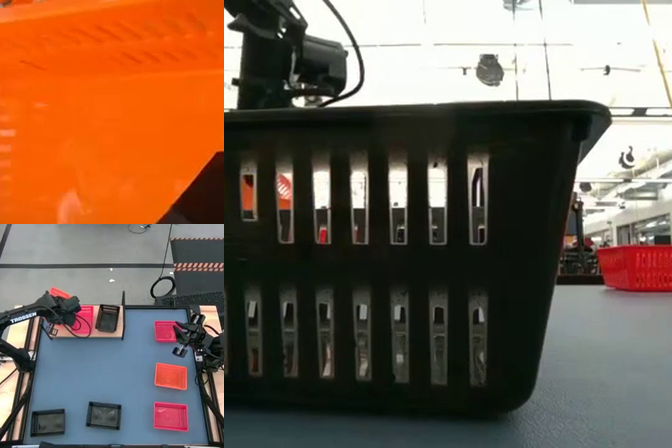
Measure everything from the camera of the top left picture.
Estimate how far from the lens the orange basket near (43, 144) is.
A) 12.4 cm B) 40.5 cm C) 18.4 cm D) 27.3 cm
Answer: C)
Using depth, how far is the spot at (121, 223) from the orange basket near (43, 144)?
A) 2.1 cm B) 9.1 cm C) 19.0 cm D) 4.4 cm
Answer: D)
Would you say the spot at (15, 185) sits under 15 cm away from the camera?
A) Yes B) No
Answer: B)
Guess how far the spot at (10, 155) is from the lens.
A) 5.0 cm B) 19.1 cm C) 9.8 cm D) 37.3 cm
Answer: B)
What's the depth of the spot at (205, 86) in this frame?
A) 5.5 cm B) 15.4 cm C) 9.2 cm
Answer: B)
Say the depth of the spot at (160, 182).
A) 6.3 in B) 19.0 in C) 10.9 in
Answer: A)
